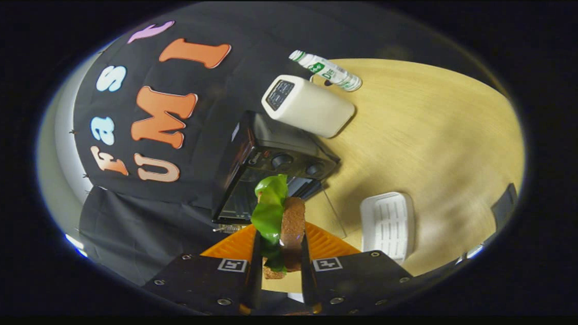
Query: How far are the toaster oven @ (x=276, y=166) and the food @ (x=281, y=225) from each other?
Result: About 182 mm apart.
Query: What's the depth of the toaster oven @ (x=276, y=166) in this frame?
Result: About 293 mm.
Query: Check if the food @ (x=281, y=225) is closer to camera than pixel (x=180, y=117). True or false?
Result: True.
